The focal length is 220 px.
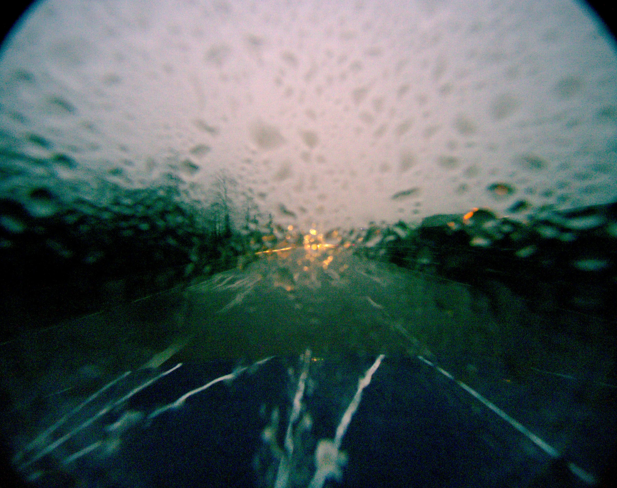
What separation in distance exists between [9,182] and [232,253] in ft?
87.8

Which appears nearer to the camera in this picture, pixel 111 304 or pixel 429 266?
pixel 111 304

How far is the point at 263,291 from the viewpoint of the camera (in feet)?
26.1

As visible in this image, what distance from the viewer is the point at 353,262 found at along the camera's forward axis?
56.6ft

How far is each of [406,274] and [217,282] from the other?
9.32 m

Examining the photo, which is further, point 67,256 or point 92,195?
point 92,195

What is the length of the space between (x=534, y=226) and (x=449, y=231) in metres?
11.9

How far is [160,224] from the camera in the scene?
494 inches

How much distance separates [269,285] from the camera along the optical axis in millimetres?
9241

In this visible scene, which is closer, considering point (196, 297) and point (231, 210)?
point (196, 297)

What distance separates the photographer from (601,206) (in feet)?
102

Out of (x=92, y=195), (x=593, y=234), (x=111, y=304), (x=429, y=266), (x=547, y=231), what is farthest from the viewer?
(x=92, y=195)

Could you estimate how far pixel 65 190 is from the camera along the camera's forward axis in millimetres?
34594

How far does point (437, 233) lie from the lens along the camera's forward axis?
36.0 meters

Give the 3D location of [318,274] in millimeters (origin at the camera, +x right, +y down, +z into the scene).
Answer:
(496, 1509, 11638)

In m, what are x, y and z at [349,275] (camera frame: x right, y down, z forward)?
(1.98, 1.46, 10.88)

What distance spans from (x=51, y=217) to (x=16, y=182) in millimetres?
16920

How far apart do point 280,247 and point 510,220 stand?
202ft

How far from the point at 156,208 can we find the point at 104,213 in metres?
40.7

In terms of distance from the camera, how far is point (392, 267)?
13.4 meters

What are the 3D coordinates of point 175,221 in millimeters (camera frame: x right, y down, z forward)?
(-7794, -1464, 12593)

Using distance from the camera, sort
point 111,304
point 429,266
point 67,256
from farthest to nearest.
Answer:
point 429,266
point 67,256
point 111,304

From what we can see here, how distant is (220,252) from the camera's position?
35452 mm
